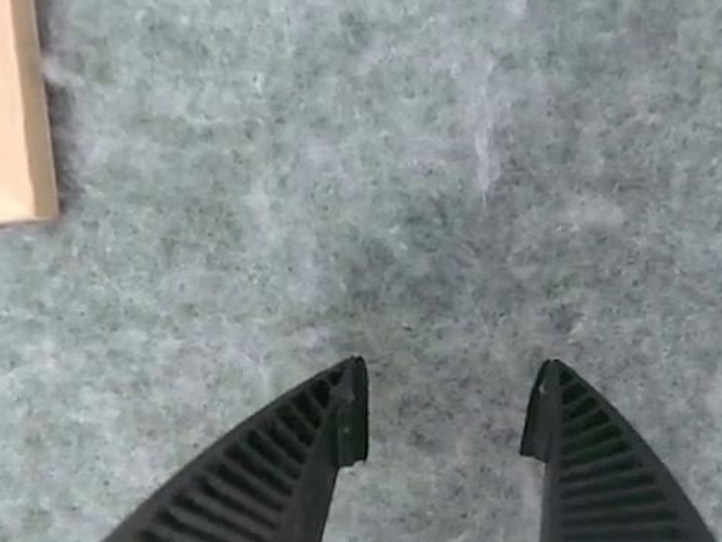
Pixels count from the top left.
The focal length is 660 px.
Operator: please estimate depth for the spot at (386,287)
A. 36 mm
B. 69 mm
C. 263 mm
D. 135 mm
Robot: D. 135 mm
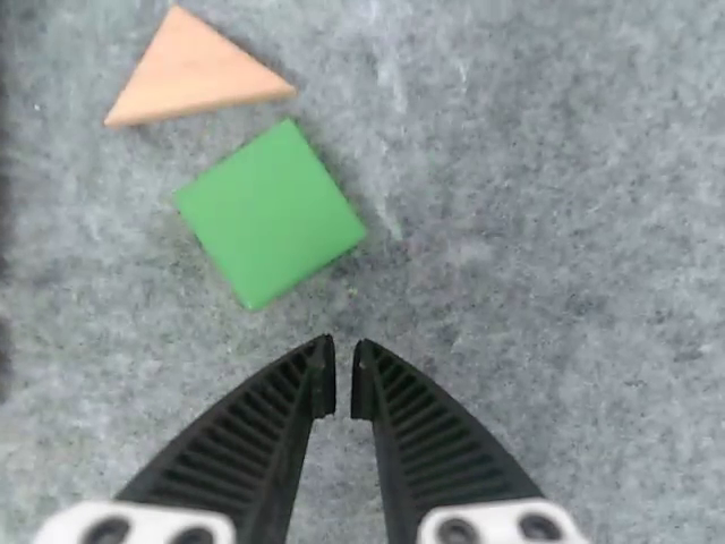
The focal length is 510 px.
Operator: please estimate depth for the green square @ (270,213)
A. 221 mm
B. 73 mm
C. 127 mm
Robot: C. 127 mm
